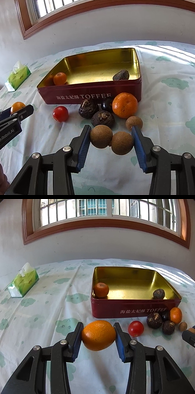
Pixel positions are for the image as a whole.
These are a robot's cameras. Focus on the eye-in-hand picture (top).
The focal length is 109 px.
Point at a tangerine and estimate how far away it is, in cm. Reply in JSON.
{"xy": [125, 105], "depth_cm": 16.3}
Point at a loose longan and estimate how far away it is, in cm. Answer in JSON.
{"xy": [134, 123], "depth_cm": 14.8}
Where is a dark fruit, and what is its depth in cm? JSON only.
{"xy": [106, 104], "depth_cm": 18.6}
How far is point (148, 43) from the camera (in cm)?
44.8
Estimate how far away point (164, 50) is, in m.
0.377
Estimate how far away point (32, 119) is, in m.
0.209
